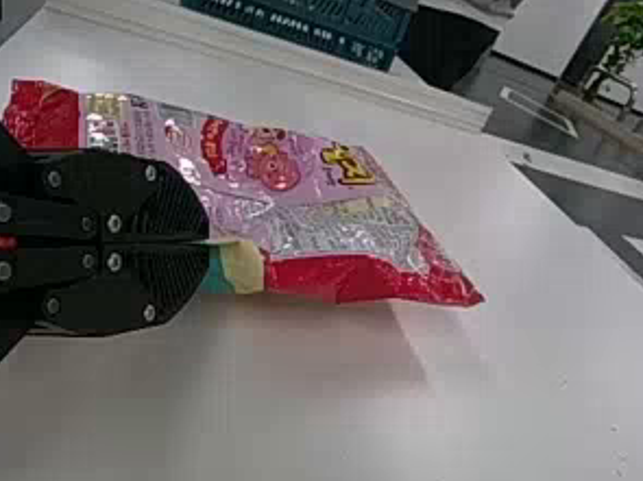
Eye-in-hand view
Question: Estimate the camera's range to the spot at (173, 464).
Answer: 177 mm

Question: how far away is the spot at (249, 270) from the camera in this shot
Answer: 228 mm

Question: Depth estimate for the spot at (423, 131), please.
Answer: 642 mm

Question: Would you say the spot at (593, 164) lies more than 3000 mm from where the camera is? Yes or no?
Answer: yes

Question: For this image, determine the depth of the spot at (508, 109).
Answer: 5227 mm

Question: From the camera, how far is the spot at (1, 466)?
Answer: 160 mm

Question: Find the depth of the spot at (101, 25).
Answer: 543 mm

